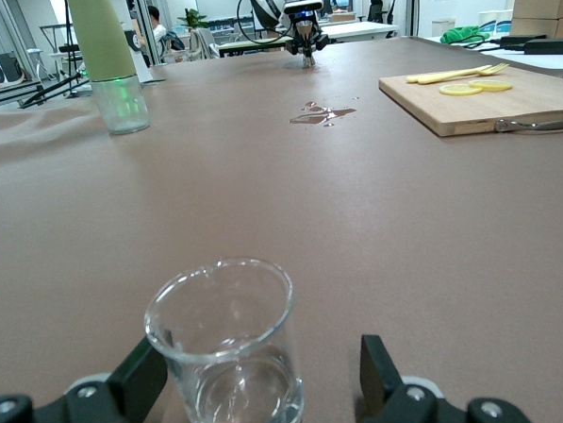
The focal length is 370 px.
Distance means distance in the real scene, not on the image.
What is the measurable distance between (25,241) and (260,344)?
278 mm

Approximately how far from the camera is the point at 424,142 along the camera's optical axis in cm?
39.7

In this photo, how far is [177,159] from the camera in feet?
1.450

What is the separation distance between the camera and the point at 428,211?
0.868ft

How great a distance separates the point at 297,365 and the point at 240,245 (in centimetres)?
11.2

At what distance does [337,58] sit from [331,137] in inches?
33.13

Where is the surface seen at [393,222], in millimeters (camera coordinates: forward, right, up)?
(257, 80, -8)

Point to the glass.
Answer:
(227,347)

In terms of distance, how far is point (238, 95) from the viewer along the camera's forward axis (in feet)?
2.536

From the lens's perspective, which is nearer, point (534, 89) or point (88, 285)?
point (88, 285)

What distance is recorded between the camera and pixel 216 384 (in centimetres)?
12.6

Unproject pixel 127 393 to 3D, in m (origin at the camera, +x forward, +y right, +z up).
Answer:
(0.117, -0.049, -0.058)

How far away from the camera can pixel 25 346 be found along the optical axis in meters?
0.192

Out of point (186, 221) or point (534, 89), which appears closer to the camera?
point (186, 221)

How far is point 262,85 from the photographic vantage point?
84.9 centimetres

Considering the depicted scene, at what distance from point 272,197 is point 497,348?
0.670 ft

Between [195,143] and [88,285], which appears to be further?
[195,143]

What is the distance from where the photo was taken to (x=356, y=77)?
812mm
